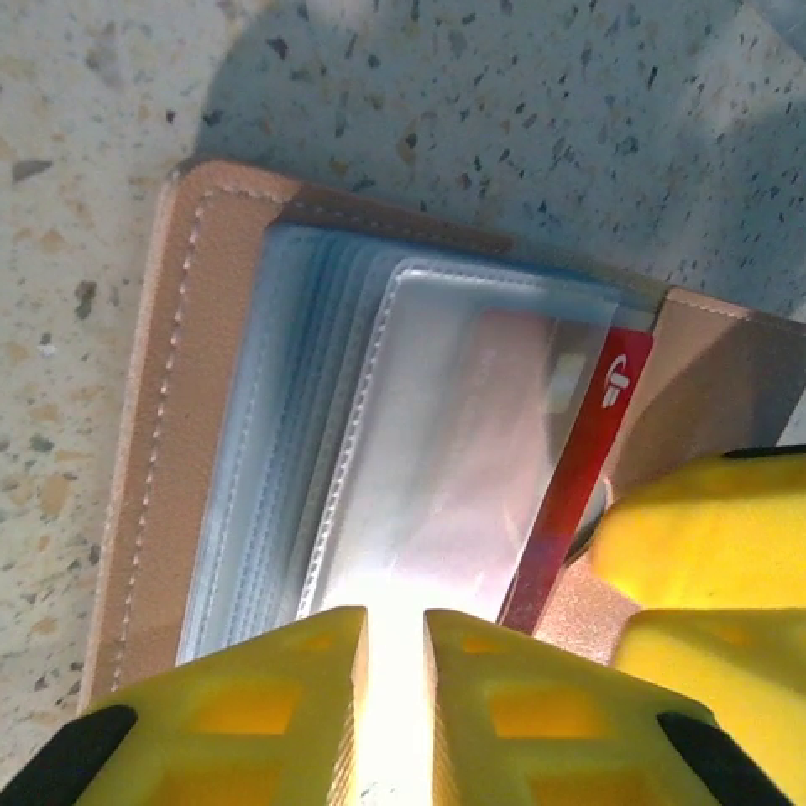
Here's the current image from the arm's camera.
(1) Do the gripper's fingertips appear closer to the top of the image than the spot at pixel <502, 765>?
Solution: yes
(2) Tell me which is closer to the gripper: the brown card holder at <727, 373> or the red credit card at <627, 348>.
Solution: the red credit card
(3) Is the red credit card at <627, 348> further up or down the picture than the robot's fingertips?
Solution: up
